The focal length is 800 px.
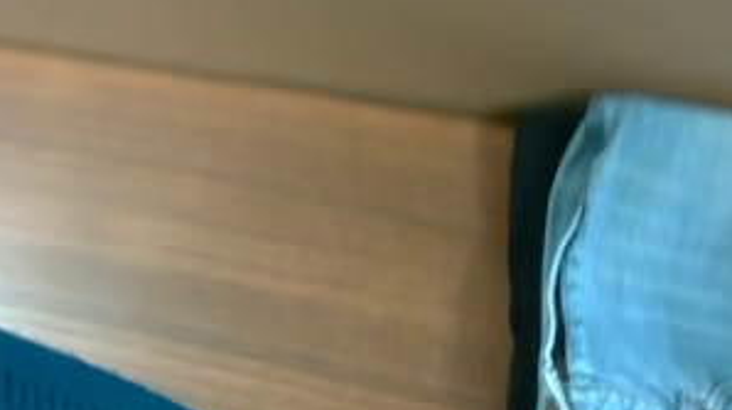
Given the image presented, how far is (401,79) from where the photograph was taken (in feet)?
2.039

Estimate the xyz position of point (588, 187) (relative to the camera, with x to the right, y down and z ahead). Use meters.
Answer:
(0.141, -0.011, 0.519)

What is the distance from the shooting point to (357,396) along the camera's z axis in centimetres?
53.5

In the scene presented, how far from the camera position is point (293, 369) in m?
0.545

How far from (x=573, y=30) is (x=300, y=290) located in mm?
258

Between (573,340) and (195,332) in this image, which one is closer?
(573,340)

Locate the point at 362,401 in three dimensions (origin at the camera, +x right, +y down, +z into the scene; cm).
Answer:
(-0.3, 13.2, 53.4)

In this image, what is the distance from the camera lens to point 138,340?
0.555 m

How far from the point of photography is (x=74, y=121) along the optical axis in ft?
2.133

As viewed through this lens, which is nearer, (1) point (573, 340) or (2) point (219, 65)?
(1) point (573, 340)

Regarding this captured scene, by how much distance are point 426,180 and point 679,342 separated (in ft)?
0.709

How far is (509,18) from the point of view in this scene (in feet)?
1.748

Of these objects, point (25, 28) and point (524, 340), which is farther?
point (25, 28)

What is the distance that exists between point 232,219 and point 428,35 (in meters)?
0.199

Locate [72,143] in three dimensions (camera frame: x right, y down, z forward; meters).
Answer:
(-0.241, -0.050, 0.639)

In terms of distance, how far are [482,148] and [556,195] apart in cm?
9.7

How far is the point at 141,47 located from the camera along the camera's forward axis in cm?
65.2

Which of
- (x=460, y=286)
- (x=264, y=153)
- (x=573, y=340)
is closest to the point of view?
(x=573, y=340)

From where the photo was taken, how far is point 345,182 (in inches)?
24.32

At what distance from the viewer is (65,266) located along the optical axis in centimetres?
58.5

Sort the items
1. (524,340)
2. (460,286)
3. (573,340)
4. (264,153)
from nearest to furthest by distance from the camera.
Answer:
(573,340) → (524,340) → (460,286) → (264,153)

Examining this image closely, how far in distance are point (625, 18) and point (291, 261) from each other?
0.280m

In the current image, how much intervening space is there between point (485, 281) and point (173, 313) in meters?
0.225
